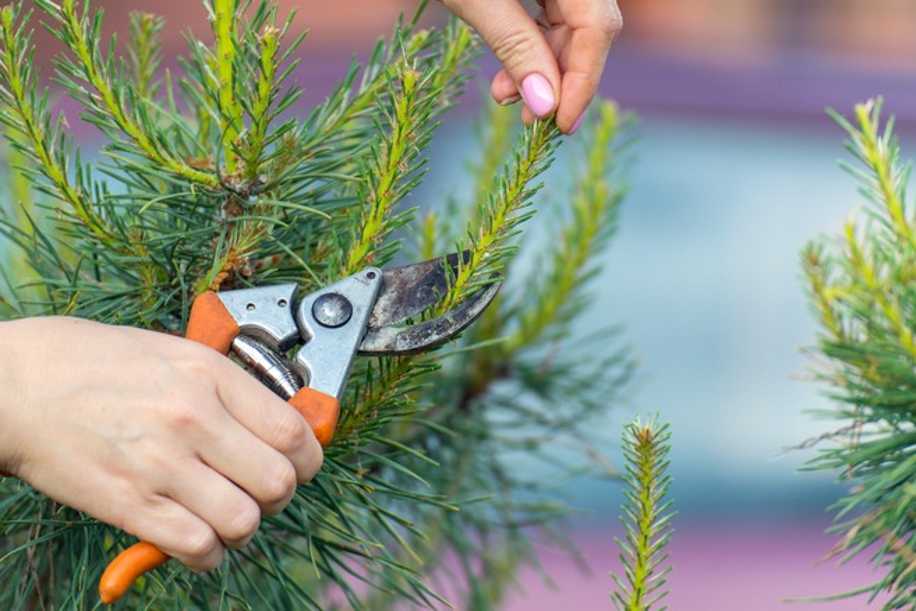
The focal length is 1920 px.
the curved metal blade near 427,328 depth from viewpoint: 774 millimetres
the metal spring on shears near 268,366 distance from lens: 794 millimetres
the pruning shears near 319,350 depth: 796 millimetres
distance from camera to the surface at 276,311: 799 millimetres
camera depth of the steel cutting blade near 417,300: 803 millimetres
